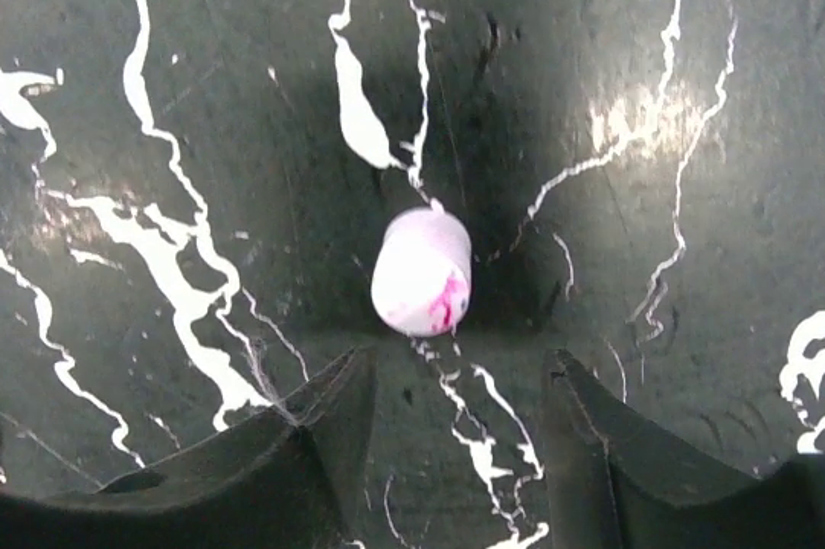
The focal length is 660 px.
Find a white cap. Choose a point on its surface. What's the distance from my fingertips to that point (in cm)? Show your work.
Where the fingertips would meet: pixel (454, 362), depth ~ 14.9 cm
White cap: pixel (423, 263), depth ~ 13.3 cm
Ahead = object depth - fingertip depth = 13.3 - 14.9 = -1.6 cm
Right of the fingertips ~ -0.5 cm
Down from the fingertips ~ -2.2 cm
Straight-line distance = sqrt(ahead**2 + right**2 + down**2) = sqrt((-1.6)**2 + (-0.5)**2 + (-2.2)**2) = 2.8 cm
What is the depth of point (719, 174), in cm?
14.4
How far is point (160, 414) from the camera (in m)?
0.175
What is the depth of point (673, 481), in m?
0.072
